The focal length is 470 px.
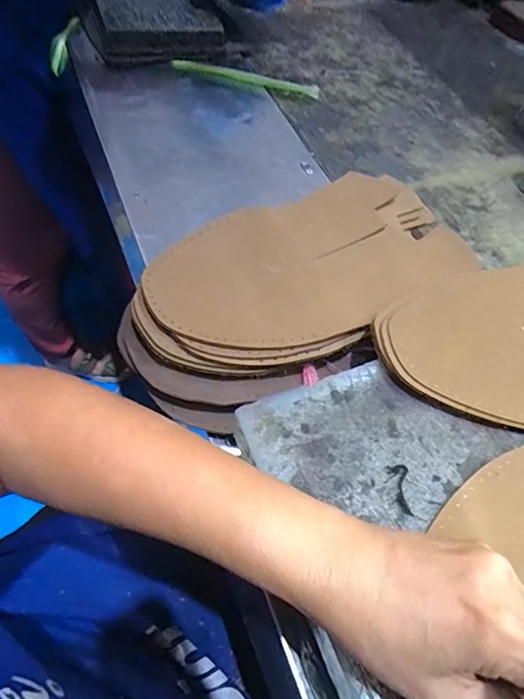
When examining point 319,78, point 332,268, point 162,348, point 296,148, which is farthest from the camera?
point 319,78

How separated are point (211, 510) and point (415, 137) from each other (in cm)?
59.8

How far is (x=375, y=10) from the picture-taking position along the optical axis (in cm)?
83.7

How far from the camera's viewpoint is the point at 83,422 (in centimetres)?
22.9

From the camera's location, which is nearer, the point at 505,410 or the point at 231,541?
the point at 231,541

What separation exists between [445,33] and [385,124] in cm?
32.2

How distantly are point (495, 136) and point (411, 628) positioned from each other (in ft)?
2.211

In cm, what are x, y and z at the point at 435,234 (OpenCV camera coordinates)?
(15.7, -10.4, 42.8)

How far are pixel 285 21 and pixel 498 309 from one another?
0.662m

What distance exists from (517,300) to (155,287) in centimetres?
27.0

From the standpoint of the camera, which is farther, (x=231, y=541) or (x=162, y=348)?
(x=162, y=348)

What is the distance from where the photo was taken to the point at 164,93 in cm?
61.8

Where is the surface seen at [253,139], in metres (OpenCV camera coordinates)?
(-0.010, -0.259, 0.583)

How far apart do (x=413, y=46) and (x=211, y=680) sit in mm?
908

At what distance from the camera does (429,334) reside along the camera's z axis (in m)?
0.335

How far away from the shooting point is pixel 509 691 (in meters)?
0.187

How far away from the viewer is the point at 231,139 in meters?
0.569

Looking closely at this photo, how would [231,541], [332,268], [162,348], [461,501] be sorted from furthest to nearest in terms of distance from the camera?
[332,268] → [162,348] → [461,501] → [231,541]

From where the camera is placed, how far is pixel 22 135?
75.6 centimetres

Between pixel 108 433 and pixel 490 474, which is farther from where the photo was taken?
pixel 490 474

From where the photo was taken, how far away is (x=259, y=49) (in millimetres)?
696

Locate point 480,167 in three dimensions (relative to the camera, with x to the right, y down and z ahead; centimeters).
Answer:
(28.1, -23.3, 60.6)

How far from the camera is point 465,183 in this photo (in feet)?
1.915
